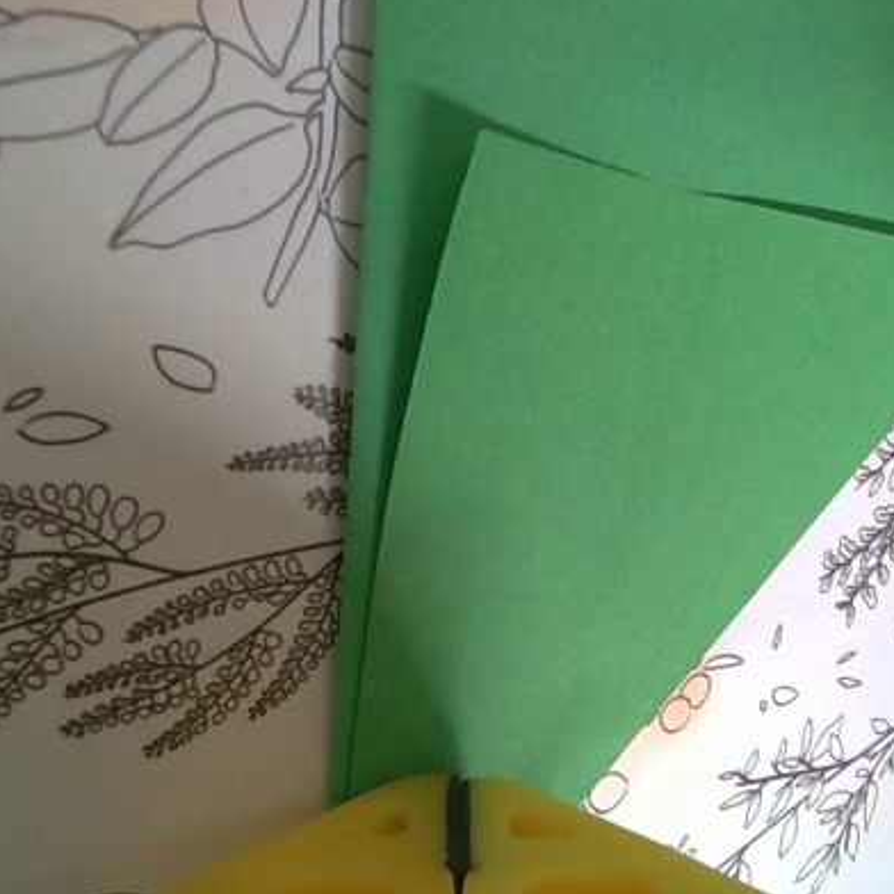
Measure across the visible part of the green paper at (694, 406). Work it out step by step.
Real size ≈ 6.5 cm
Endpoints: (604, 766), (745, 204)
Size in pixels = sqrt((745 - 604)^2 + (766 - 204)^2) = 579 px
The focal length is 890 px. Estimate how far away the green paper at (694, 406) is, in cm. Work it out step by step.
Distance from the camera = focal length * real size / size in pixels = 890 * 6.5 / 579 = 10.0 cm
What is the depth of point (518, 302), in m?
0.08
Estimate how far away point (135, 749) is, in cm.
7.6
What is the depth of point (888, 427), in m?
0.12
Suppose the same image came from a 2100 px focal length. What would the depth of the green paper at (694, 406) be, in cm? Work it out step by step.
Distance from the camera = focal length * real size / size in pixels = 2100 * 6.5 / 579 = 23.6 cm
